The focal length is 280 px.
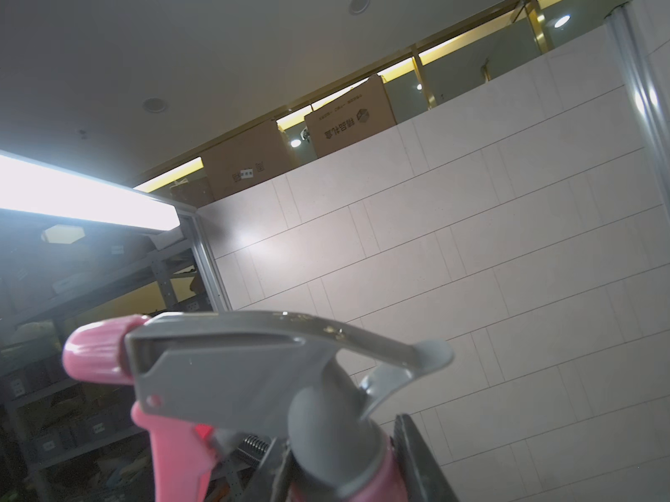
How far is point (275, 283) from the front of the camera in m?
0.715

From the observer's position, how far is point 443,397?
64.9 cm

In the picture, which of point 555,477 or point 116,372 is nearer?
point 116,372

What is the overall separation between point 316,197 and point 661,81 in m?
0.731

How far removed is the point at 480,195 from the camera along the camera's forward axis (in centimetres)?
64.3

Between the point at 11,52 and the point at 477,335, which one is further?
the point at 11,52

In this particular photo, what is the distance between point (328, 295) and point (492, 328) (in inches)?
15.56

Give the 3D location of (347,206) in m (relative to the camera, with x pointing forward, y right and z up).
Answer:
(0.691, 0.033, 0.099)

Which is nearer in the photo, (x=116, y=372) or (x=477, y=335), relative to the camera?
(x=116, y=372)

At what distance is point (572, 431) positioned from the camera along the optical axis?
1.977 feet

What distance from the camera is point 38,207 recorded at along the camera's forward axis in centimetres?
38.9

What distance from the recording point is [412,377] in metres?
0.086

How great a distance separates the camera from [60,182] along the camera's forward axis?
0.414m

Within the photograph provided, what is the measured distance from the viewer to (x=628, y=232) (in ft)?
1.946

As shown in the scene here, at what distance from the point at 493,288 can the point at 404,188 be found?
0.302 metres

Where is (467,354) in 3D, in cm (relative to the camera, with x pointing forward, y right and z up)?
(64.3, 31.6, -23.0)

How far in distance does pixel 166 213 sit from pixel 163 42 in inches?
51.39

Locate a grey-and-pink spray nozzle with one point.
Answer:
(239, 369)
